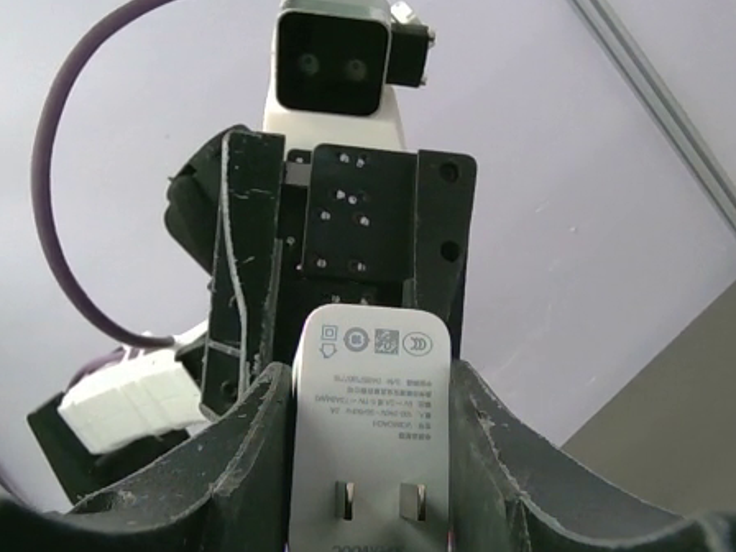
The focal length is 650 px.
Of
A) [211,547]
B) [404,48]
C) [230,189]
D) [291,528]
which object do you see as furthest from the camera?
[404,48]

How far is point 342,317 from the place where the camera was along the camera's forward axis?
0.438 ft

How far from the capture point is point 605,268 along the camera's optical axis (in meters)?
0.94

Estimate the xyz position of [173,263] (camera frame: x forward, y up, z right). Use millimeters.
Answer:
(828, 15, -247)

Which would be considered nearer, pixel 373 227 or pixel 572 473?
pixel 572 473

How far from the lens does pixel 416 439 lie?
0.416ft

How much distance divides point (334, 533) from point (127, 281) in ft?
2.49

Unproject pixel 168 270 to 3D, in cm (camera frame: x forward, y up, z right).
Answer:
(82.6, 0.7, -25.3)

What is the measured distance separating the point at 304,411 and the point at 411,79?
0.17m

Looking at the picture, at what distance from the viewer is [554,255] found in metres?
0.93

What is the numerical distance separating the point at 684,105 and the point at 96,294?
0.85 meters

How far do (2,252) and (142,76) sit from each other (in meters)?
0.27

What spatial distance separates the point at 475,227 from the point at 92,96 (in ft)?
1.72

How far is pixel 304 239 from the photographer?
23.8 centimetres

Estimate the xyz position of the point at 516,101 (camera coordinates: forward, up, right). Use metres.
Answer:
(0.910, 0.248, 0.211)

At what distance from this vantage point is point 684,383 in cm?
77.8

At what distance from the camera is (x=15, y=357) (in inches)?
31.26

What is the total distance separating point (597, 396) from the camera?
0.94 metres

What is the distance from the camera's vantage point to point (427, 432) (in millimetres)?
127

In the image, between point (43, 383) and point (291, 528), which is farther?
point (43, 383)

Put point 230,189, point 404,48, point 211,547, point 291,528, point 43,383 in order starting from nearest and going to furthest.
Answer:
point 211,547, point 291,528, point 230,189, point 404,48, point 43,383

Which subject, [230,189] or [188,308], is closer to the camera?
[230,189]

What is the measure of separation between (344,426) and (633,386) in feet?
2.69
